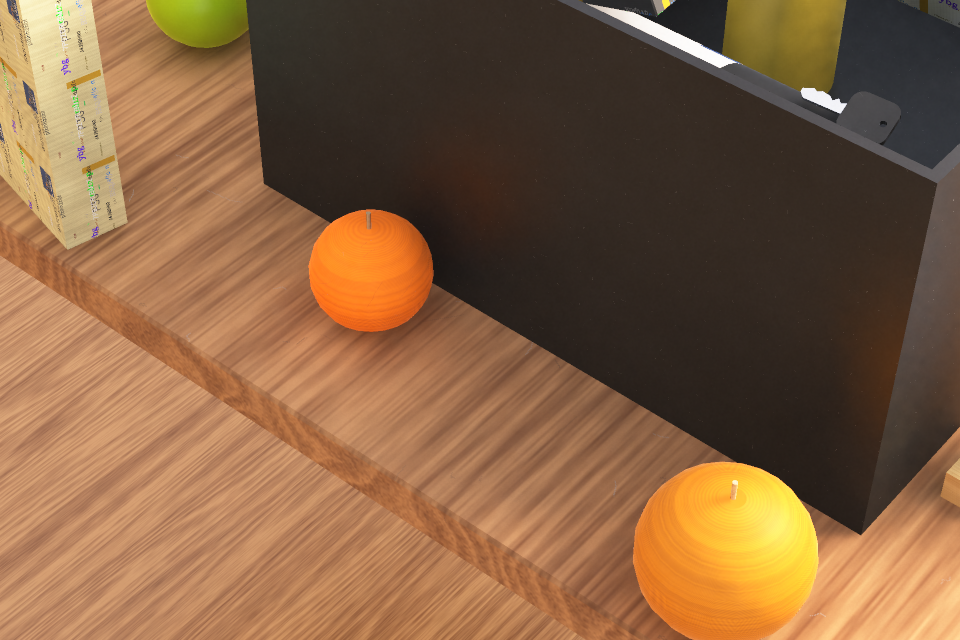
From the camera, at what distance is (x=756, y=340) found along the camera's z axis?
90.8 centimetres

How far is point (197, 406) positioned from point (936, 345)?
114.0 cm

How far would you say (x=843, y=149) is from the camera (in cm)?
80.6

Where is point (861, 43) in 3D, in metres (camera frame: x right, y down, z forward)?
(0.236, -0.171, 1.212)

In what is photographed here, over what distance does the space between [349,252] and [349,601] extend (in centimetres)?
80.6

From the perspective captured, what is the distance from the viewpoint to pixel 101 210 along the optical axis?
42.38 inches

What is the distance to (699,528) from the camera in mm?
845

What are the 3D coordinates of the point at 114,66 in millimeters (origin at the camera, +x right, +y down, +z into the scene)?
(-224, -155, 1198)

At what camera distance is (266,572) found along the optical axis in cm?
177.0

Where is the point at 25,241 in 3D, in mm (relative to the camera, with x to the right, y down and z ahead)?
(-252, -44, 1086)

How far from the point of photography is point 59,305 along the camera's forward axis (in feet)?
6.622

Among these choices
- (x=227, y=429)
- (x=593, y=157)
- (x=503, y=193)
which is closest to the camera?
(x=593, y=157)

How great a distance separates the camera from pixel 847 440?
2.966 feet

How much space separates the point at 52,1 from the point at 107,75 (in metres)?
0.218

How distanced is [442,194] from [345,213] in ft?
0.293

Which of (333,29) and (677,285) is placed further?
(333,29)

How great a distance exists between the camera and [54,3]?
97.7 centimetres

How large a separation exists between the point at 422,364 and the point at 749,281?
0.665 feet

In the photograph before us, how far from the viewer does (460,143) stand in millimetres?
976

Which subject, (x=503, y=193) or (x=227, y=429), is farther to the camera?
(x=227, y=429)

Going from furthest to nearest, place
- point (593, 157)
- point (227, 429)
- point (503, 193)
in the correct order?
point (227, 429), point (503, 193), point (593, 157)

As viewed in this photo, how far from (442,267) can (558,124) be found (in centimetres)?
15.4
